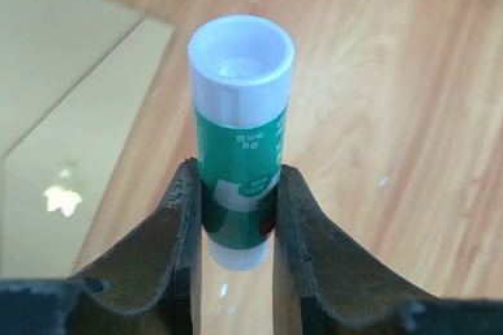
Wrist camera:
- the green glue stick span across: 0.017 meters
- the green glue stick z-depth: 0.103 meters
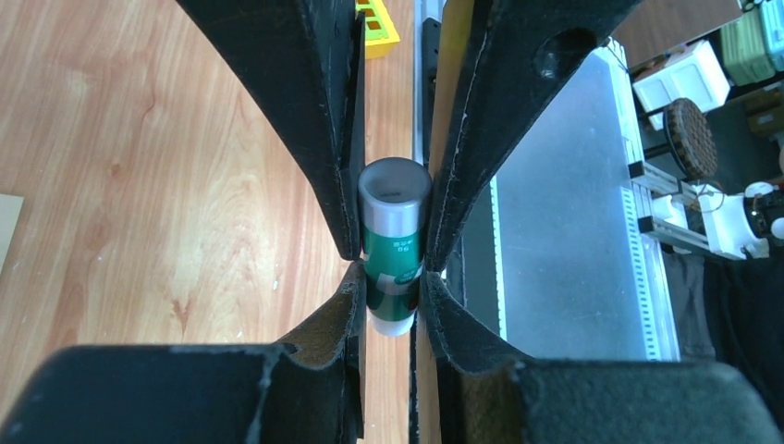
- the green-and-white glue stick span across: 0.017 meters
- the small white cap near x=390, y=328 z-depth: 0.146 meters
